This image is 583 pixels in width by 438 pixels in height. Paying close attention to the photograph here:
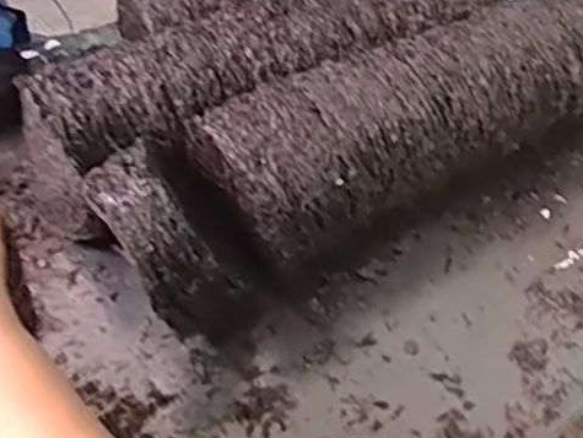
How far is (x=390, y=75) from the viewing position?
0.887 meters

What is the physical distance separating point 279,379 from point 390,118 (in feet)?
1.048

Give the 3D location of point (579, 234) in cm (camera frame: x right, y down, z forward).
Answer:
(39.3, 2.3, 94.6)

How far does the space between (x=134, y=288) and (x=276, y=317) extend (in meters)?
0.180

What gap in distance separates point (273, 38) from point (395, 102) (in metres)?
0.232

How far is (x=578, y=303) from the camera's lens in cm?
85.2

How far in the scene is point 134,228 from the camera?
75.3 cm

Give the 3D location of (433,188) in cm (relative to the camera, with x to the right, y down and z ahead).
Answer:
(19.8, -4.3, 98.5)

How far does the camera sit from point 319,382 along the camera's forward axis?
2.633 feet

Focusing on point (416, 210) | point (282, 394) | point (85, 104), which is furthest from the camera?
point (416, 210)

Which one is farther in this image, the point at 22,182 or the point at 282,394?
the point at 22,182

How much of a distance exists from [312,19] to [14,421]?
754mm

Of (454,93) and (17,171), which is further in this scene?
(17,171)

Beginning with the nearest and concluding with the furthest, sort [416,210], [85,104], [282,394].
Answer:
[282,394] < [85,104] < [416,210]

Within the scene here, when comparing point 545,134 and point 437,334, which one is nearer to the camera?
point 437,334

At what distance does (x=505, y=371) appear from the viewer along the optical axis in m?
0.791

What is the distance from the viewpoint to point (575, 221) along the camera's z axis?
0.967 meters

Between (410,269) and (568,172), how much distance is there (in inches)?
12.69

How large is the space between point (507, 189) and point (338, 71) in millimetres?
315

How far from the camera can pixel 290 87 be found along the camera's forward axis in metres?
0.858

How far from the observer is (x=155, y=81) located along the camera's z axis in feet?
3.010

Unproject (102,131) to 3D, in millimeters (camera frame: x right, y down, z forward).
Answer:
(-215, -106, 882)

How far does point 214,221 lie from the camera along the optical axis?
0.883m
